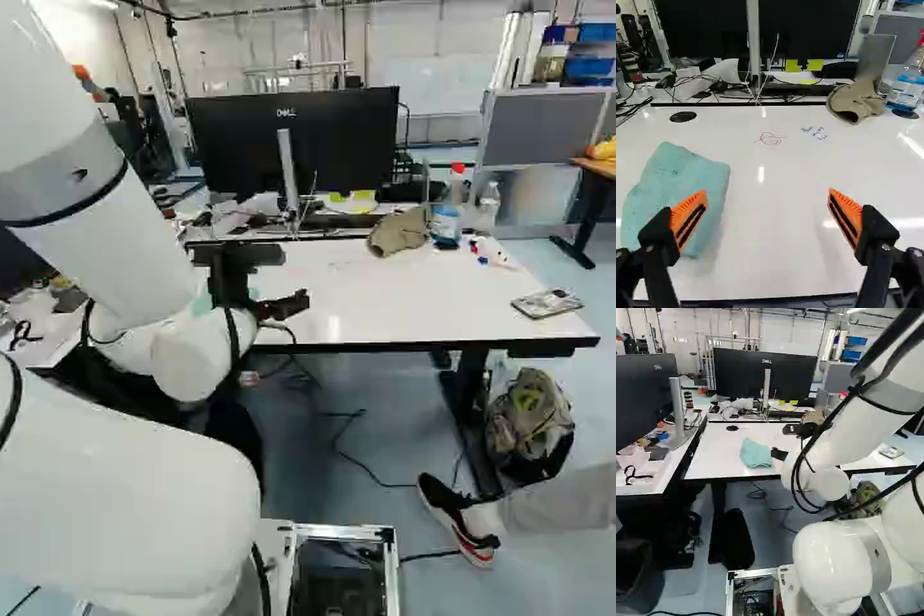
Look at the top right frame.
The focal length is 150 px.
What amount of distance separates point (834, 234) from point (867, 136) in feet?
1.12

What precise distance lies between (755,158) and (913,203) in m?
0.32

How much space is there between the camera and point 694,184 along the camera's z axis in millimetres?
268

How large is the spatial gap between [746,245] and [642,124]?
51.5 centimetres

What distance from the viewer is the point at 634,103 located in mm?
733

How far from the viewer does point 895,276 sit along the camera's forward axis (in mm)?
104

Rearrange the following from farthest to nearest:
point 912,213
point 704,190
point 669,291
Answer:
point 912,213, point 704,190, point 669,291

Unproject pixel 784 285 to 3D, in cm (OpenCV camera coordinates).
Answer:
(1.6, 15.7, 17.6)

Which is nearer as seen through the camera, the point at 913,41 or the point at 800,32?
the point at 800,32

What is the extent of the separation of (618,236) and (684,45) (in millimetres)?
731

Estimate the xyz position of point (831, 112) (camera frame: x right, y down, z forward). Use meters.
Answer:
(0.231, -0.156, 0.591)

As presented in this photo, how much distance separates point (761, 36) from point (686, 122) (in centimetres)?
45.6

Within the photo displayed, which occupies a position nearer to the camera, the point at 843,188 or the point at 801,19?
the point at 843,188

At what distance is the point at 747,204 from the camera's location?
0.26m

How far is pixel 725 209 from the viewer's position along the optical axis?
256 millimetres

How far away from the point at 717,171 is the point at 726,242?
0.14m

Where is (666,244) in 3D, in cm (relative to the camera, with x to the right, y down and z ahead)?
(-7.6, 6.6, 10.6)

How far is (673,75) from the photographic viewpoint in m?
0.69

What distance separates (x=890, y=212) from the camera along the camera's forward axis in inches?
10.26

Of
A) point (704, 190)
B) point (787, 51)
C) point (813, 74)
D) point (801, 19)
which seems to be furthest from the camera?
point (813, 74)

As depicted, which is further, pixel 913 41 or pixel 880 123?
pixel 913 41

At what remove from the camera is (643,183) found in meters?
0.25

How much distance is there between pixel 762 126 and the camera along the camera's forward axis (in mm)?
495
